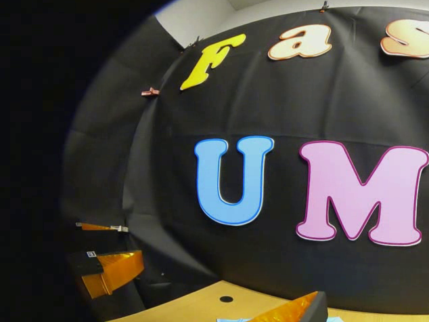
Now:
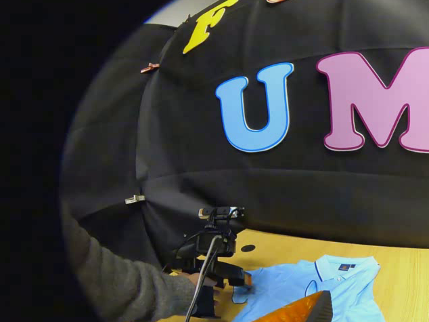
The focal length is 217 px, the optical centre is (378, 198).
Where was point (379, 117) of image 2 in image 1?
[353, 212]
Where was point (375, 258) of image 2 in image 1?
[342, 319]
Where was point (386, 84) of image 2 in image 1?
[363, 180]
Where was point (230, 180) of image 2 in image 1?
[207, 238]
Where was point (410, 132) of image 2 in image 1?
[379, 227]
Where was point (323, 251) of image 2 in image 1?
hidden
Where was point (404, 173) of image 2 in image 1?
[369, 256]
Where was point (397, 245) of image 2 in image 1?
[360, 312]
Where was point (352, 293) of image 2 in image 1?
out of view
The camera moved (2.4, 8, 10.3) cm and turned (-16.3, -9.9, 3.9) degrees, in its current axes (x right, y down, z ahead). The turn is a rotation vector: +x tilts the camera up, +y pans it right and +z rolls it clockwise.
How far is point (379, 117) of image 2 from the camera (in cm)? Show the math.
Same point in image 1: (353, 212)
Lens distortion: too large to triangulate
Depth by eye ≈ 47.0 cm
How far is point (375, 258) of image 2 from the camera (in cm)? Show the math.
Same point in image 1: (342, 319)
Lens distortion: too large to triangulate
Depth by eye ≈ 59.4 cm
